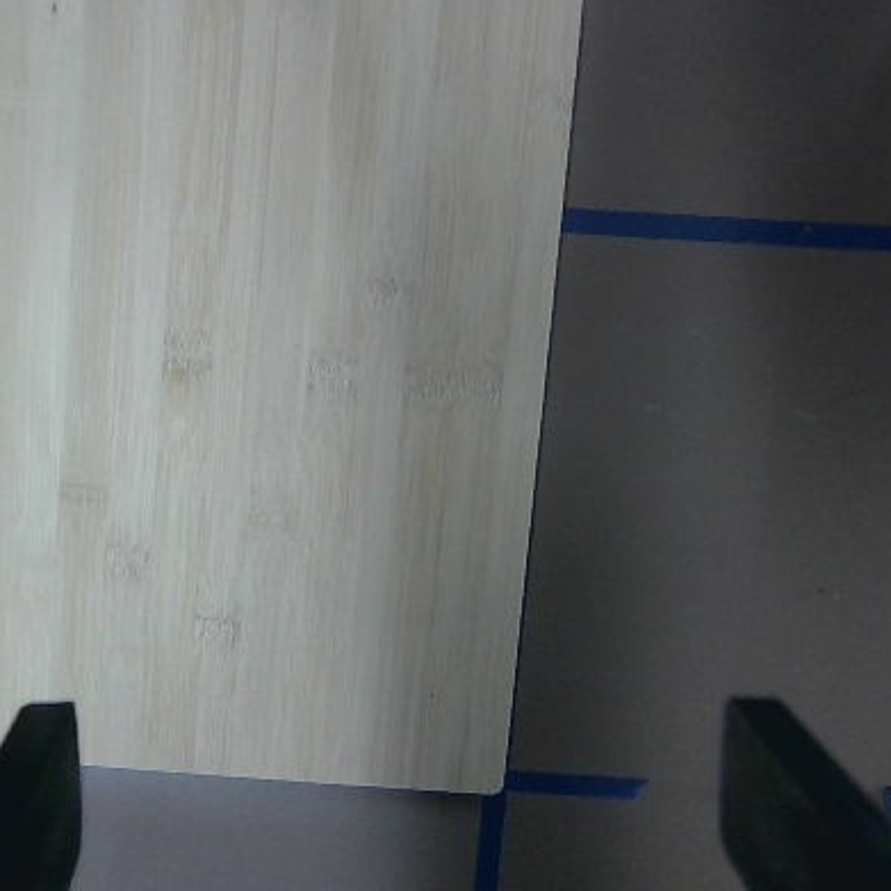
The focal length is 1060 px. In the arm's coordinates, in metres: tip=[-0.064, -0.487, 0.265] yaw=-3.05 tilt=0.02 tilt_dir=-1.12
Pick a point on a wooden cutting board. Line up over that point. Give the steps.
Wooden cutting board: at (249, 190)
Where the gripper would land: (350, 430)
Offset right in the picture ≈ -0.037 m
Offset up in the picture ≈ 0.096 m
Picture right, in the arm's axes = (cos(yaw), sin(yaw)) = (cos(-3.05), sin(-3.05)) = (-0.996, -0.091)
Picture up, in the arm's axes = (-sin(yaw), cos(yaw)) = (0.091, -0.996)
Move = offset right * picture right + offset up * picture up = -0.037 * (-0.996, -0.091) + 0.096 * (0.091, -0.996) = (0.046, -0.092) m
Goal = tip + move = (-0.064, -0.487) + (0.046, -0.092) = (-0.018, -0.579) m
Length of the move = sqrt(0.046^2 + (-0.092)^2) = 0.103 m
Lined up to begin with (within 0.02 m)? 0.103 >= 0.02, so no
